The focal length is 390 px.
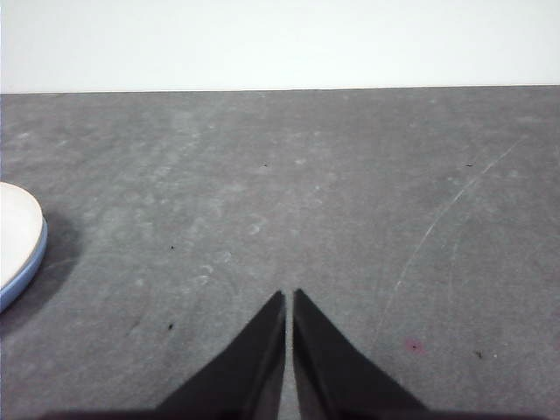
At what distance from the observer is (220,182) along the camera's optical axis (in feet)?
1.415

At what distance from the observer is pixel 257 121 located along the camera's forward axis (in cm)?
58.4

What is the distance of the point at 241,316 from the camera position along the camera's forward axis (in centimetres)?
27.2

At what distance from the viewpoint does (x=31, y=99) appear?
2.361 feet

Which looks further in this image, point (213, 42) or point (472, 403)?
point (213, 42)

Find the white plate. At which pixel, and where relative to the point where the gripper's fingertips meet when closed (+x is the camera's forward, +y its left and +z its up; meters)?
(16, 234), offset (0.208, 0.227, 0.008)

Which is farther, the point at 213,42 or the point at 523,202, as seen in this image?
the point at 213,42

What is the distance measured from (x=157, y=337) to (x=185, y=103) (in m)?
0.485

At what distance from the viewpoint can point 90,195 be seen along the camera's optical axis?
41.8cm

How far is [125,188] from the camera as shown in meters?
0.428

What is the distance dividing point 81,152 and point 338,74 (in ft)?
1.365

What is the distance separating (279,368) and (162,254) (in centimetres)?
25.0

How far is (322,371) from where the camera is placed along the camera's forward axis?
7.8cm

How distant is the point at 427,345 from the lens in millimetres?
248

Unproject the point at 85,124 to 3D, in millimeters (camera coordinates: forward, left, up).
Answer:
(598, 304, 127)

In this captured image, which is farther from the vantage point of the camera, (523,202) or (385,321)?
(523,202)

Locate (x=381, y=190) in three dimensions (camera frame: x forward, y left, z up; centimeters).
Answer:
(40.6, -9.7, 1.9)

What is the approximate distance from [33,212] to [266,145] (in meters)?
0.272
